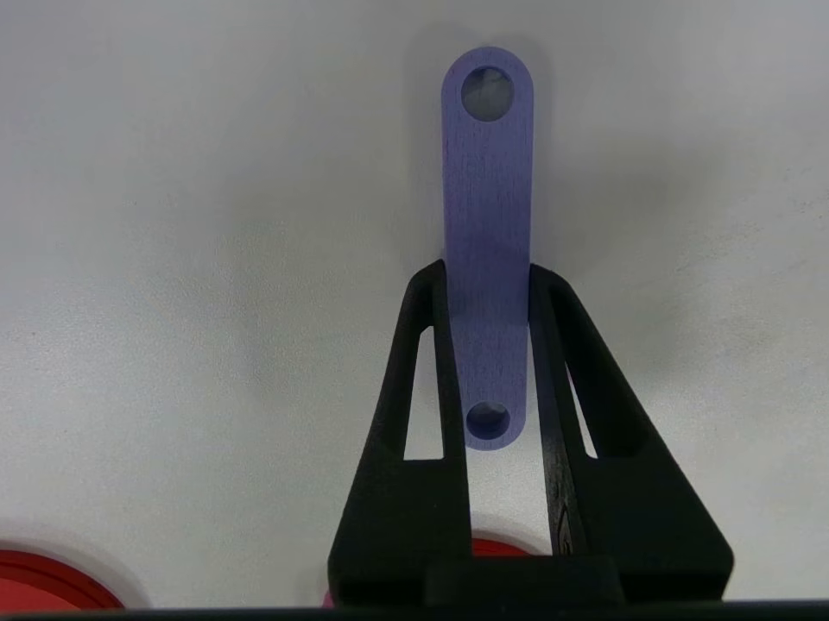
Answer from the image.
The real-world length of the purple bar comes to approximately 82 mm.
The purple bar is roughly 17 mm across.
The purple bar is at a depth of 105 mm.
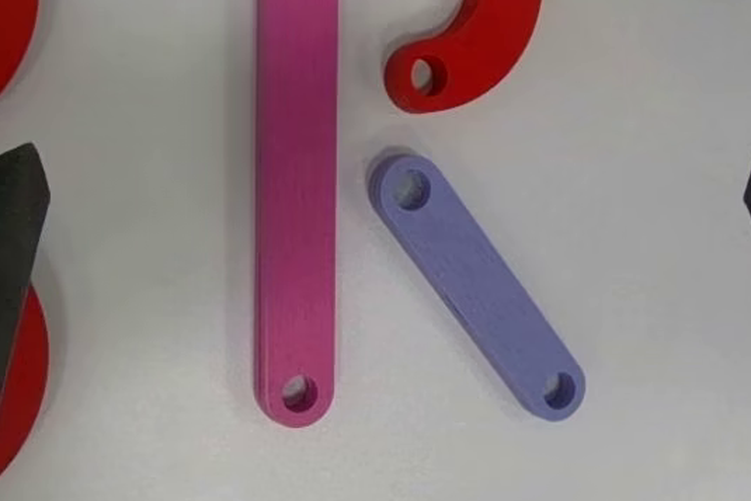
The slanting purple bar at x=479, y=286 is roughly 19 mm across.
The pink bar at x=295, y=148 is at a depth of 213 mm.
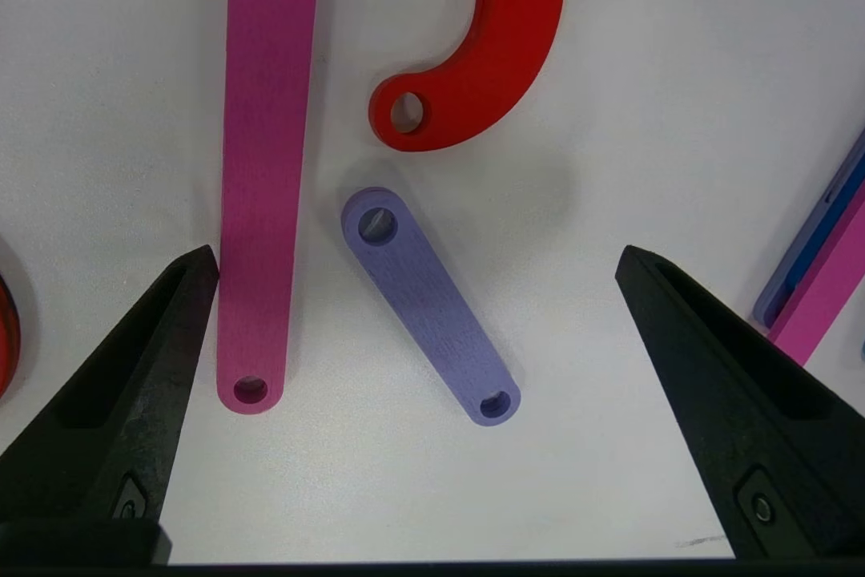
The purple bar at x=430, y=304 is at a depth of 143 mm.
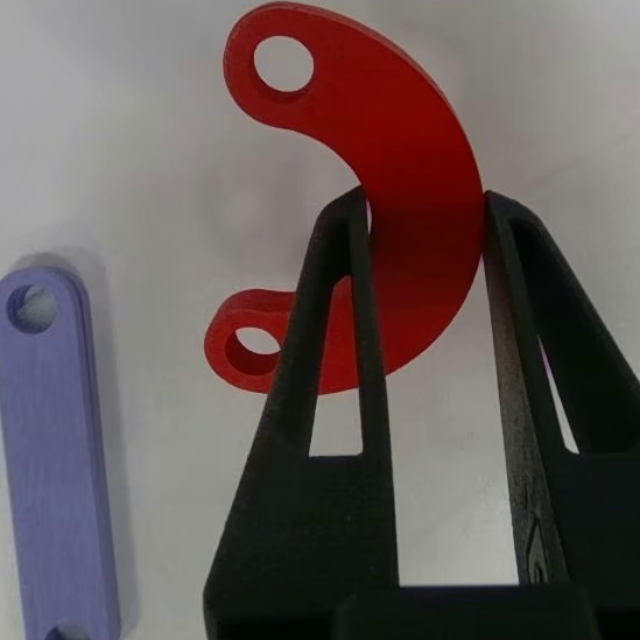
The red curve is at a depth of 123 mm.
